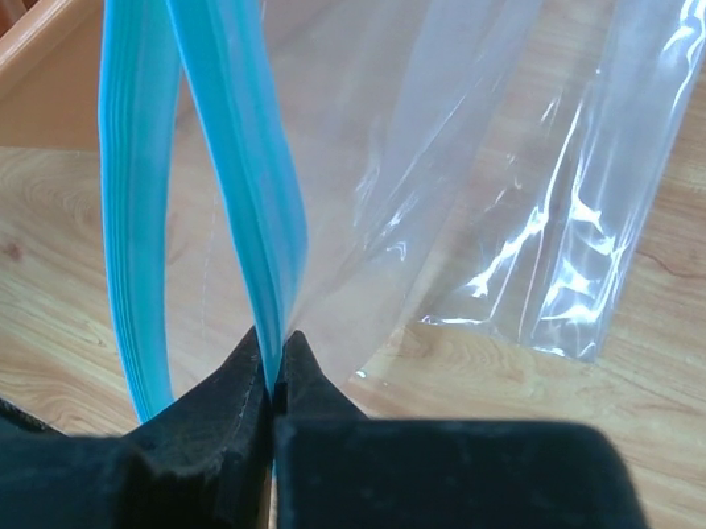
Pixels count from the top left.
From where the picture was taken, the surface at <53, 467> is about 0.031 m away.
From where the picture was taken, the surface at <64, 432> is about 0.399 m away.
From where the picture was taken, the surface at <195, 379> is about 0.365 m away.
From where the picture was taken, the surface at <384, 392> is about 0.330 m away.
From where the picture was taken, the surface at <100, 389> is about 0.387 m away.
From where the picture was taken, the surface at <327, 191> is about 0.330 m away.
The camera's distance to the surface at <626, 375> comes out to 0.295 m.
